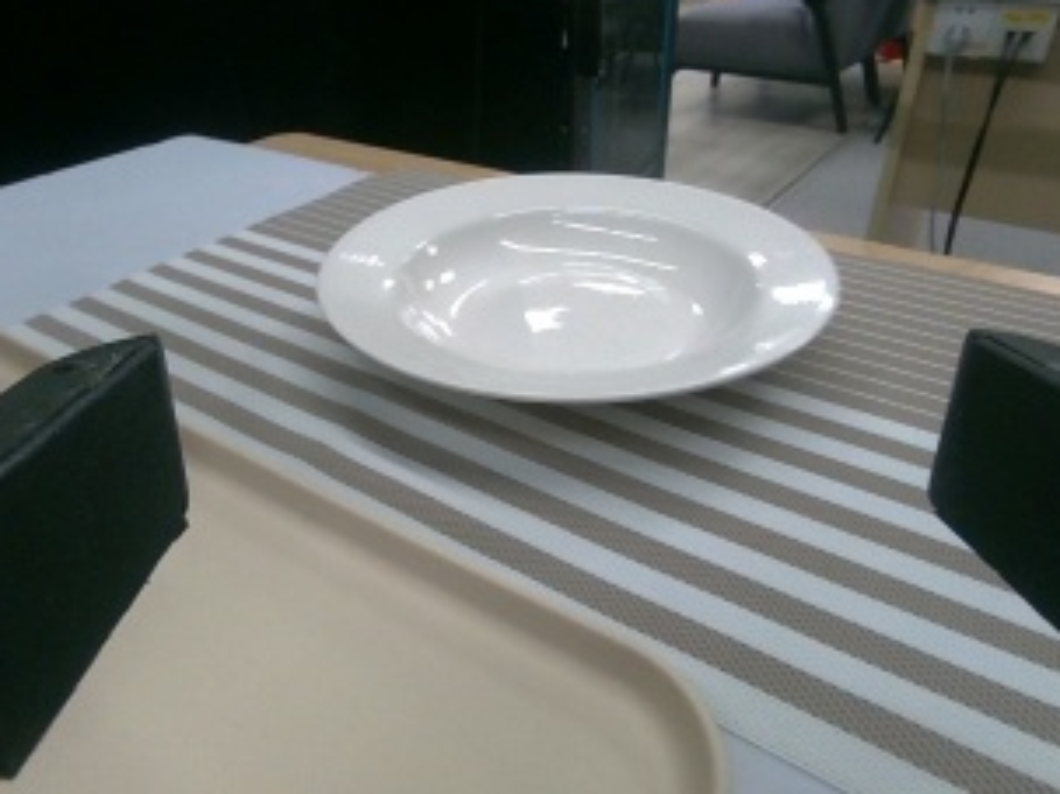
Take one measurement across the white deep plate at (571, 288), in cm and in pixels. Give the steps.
Physical size ≈ 20.3 cm
Opposite edges: (320, 288), (837, 288)
Size in pixels = 837 − 320 = 517 px
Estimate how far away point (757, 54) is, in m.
3.090
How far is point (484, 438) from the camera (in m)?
0.278
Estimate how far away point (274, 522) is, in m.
0.239
